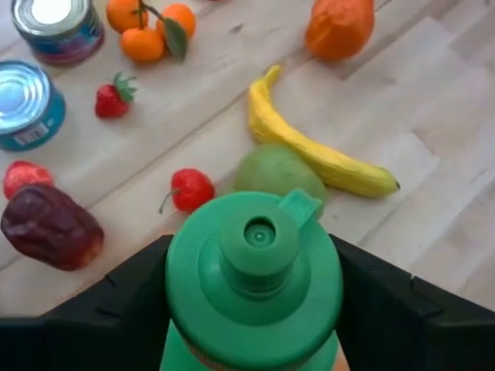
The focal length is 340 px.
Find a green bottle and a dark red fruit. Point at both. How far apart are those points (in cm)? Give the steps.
Green bottle: pixel (255, 270), depth ~ 7.0 cm
Dark red fruit: pixel (52, 227), depth ~ 25.4 cm
Offset across the image ~ 13.6 cm
Depth offset = 25.4 - 7.0 = 18.4 cm
Straight-line distance = sqrt(offset across the image**2 + depth offset**2) = sqrt(13.6**2 + 18.4**2) = 22.9 cm
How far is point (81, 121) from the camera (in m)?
0.340
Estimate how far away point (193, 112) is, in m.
0.348
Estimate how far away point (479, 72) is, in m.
0.377
